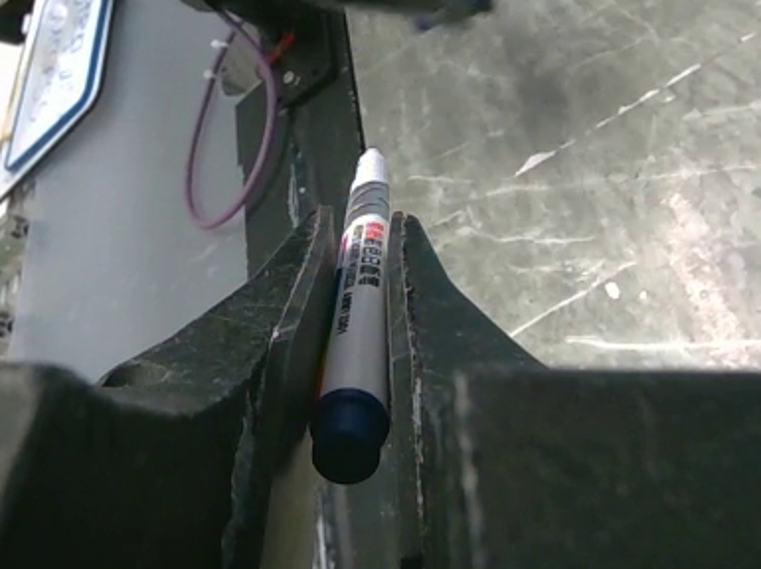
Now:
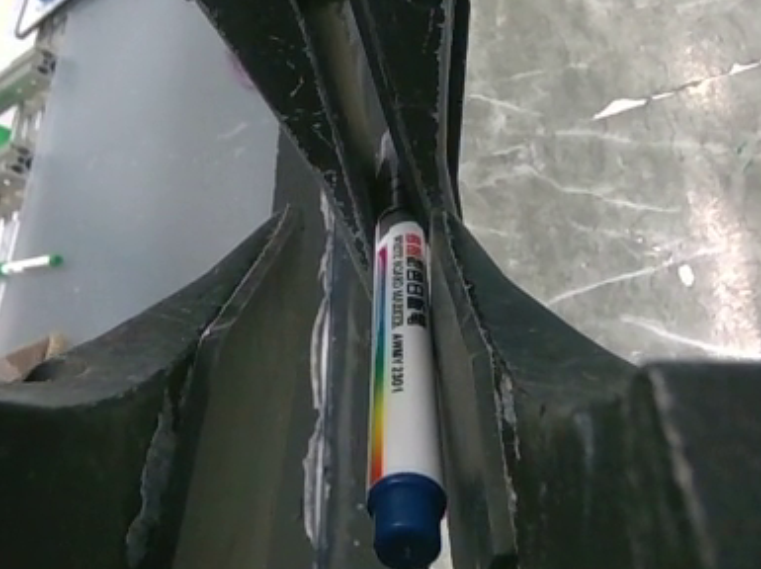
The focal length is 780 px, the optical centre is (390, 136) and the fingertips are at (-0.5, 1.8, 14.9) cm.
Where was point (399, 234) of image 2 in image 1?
[361, 224]
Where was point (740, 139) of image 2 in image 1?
[635, 166]
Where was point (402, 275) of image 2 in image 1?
[358, 251]
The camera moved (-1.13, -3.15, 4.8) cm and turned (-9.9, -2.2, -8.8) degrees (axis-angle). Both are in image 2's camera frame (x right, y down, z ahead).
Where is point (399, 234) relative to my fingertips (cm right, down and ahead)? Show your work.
In image 1: (361, 224)
Lens distortion: small
With the camera's turn undone = (361, 224) rotated by (9.9, 2.2, 8.8) degrees = (388, 86)
Parallax in y = 86 − 234 = -148 px
Pixels from centre = 86 − 136 = -50 px
Depth = (focal length × move down − pixels from centre × move ahead) ÷ parallax = (780 × (-3.15) − (-50) × 4.8) ÷ (-148) = (-2457 − (-240)) ÷ (-148) = -2217 ÷ (-148) = 15.0 cm
Right of the camera = (x − centre x) × depth ÷ focal length = (399 − 390) × 15.0 ÷ 780 = 0.2 cm
Down from the camera = (y − centre y) × depth ÷ focal length = (234 − 136) × 15.0 ÷ 780 = 1.9 cm
From the fingertips = (right, down, depth) − fingertips = (0.2, 1.9, 15.0) − (-0.5, 1.8, 14.9) = (0.7, 0.1, 0.1) cm
Would closing now pinch that exact spot? yes
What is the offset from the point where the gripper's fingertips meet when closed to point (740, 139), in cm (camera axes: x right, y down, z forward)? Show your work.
In image 1: (635, 166)
Lens distortion: small
With the camera's turn undone = (635, 166) rotated by (9.9, 2.2, 8.8) degrees = (672, 71)
Parallax in x = 672 − 740 = -68 px
Pixels from centre = 672 − 390 = 282 px
Depth = (focal length × move right − pixels from centre × move ahead) ÷ parallax = (780 × (-1.13) − 282 × 4.8) ÷ (-68) = (-881.4 − 1353.6) ÷ (-68) = -2235 ÷ (-68) = 32.9 cm
Right of the camera = (x − centre x) × depth ÷ focal length = (740 − 390) × 32.9 ÷ 780 = 14.8 cm
Down from the camera = (y − centre y) × depth ÷ focal length = (139 − 136) × 32.9 ÷ 780 = 0.1 cm
From the fingertips = (right, down, depth) − fingertips = (14.8, 0.1, 32.9) − (-0.5, 1.8, 14.9) = (15.3, -1.7, 18.0) cm
Would closing now pinch that exact spot? no
